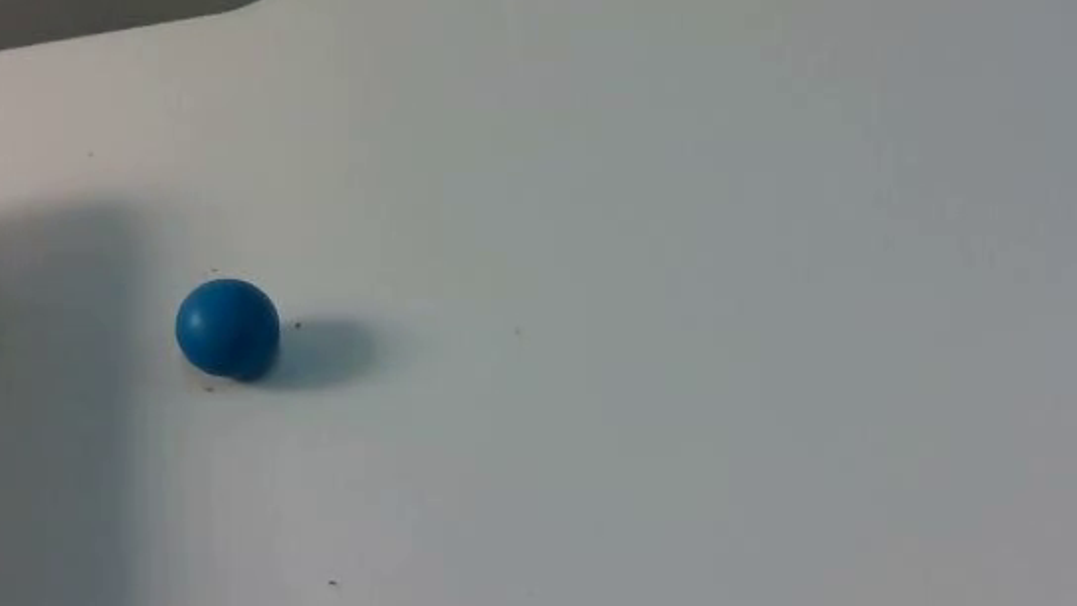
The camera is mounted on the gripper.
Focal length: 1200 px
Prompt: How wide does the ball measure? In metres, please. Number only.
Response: 0.043

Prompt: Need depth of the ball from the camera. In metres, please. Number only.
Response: 0.491

